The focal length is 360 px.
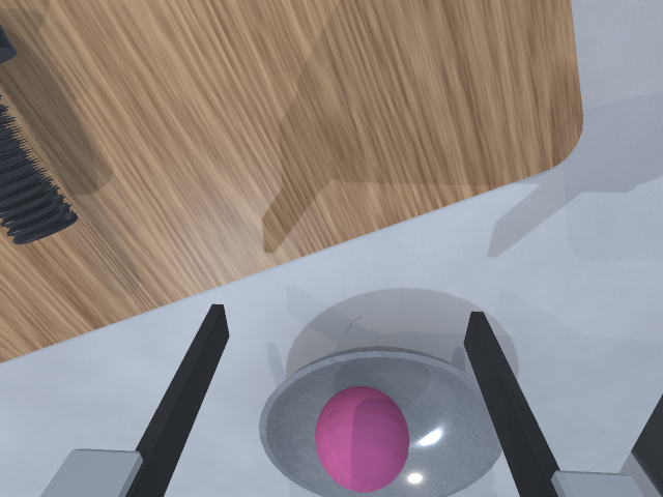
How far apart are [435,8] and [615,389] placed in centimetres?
17.9

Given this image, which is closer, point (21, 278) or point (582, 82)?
point (582, 82)

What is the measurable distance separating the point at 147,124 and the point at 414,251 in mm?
104

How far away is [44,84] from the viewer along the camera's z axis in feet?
0.384

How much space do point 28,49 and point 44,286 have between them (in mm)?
94

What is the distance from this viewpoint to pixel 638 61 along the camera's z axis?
0.347 ft

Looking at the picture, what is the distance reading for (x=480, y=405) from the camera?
0.508ft

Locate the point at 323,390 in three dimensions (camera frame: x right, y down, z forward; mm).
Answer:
(-4, 68, 173)

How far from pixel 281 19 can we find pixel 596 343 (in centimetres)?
17.3

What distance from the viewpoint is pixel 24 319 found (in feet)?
0.546

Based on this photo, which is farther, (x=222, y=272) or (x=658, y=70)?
(x=222, y=272)

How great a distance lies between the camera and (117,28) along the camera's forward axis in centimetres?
10.8

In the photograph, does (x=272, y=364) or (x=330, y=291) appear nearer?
(x=330, y=291)

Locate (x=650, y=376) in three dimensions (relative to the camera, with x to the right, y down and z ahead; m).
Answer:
(0.142, 0.057, 0.163)

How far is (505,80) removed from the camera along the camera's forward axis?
0.109m

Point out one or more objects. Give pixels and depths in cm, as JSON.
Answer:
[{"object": "ball", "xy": [362, 439], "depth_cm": 13.7}, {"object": "bowl", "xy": [426, 403], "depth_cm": 17.3}]

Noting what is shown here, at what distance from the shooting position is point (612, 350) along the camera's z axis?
0.514ft

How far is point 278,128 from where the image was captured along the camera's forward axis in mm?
119
